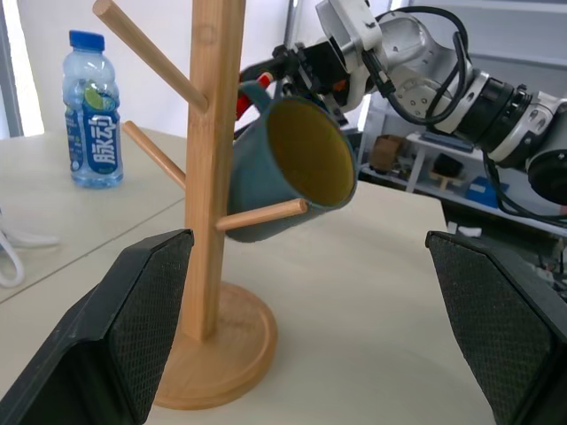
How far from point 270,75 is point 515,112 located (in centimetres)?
23.2

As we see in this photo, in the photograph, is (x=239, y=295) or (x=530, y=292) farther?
(x=239, y=295)

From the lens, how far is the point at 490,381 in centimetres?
7.3

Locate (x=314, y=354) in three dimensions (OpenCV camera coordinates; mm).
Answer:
(25, 115, 284)

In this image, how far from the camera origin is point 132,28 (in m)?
0.14

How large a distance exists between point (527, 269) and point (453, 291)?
18 mm

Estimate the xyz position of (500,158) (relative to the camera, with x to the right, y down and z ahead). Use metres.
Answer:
(0.214, -0.055, 0.344)

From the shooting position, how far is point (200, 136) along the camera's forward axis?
0.662ft

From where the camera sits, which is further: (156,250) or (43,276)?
(43,276)

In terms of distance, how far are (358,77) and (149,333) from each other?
10.78 inches

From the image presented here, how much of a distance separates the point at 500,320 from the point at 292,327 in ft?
0.83

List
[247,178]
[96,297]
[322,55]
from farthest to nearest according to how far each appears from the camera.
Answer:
[322,55], [247,178], [96,297]

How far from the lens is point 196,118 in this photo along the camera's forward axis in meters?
0.20

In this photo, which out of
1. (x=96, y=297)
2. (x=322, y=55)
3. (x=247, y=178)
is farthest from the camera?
(x=322, y=55)

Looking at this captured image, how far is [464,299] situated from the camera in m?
0.08

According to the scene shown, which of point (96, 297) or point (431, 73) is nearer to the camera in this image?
point (96, 297)

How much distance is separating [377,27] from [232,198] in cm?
16.2

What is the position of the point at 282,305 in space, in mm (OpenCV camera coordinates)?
(-1, 87, 332)

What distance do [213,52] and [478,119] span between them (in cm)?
26.5

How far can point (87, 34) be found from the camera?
444 mm

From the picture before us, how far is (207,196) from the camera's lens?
0.21 meters

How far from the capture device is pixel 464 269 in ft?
0.27

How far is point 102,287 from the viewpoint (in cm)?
6.6
